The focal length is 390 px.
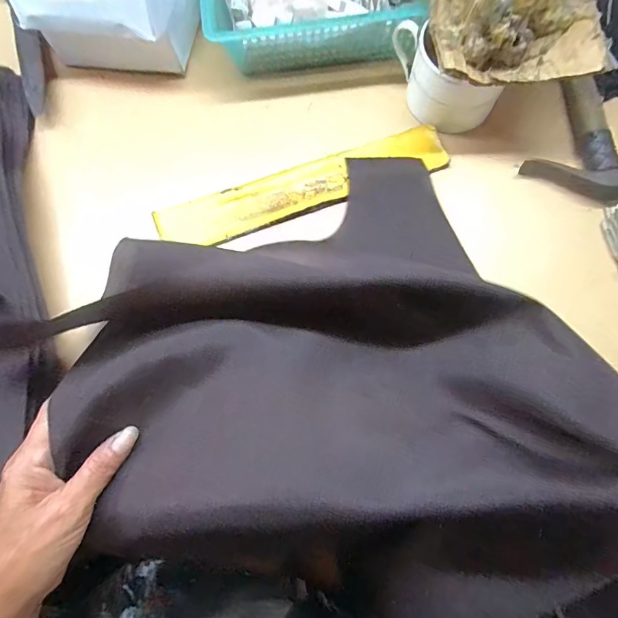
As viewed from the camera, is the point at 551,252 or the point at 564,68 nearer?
the point at 564,68

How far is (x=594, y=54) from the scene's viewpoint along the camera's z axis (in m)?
0.30

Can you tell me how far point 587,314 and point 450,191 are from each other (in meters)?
0.16

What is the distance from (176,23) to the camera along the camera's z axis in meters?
0.36

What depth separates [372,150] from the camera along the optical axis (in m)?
0.36

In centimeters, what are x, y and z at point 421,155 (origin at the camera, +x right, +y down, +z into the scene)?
(10.6, -14.4, 36.2)

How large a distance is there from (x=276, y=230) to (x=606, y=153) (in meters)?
0.31

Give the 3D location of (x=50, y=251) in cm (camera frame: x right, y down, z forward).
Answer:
(-23.6, -5.2, 36.2)

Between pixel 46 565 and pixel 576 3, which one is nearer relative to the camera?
pixel 46 565

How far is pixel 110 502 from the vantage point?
0.25 m

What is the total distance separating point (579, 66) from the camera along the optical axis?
303mm

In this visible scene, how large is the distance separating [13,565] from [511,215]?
17.59 inches

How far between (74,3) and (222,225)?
0.22m

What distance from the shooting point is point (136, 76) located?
0.40 m

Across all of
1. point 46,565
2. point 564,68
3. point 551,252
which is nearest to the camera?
point 46,565

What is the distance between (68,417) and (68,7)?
0.34 m

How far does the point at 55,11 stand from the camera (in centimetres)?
33.3

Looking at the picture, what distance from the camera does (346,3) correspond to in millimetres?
377

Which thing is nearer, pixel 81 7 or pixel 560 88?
pixel 81 7

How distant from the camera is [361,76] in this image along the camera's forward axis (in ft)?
1.31

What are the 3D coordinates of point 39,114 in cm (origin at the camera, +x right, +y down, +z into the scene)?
(-25.1, -18.2, 37.0)

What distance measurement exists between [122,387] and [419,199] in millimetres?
292

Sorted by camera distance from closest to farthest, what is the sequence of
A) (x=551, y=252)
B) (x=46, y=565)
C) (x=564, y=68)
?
(x=46, y=565)
(x=564, y=68)
(x=551, y=252)
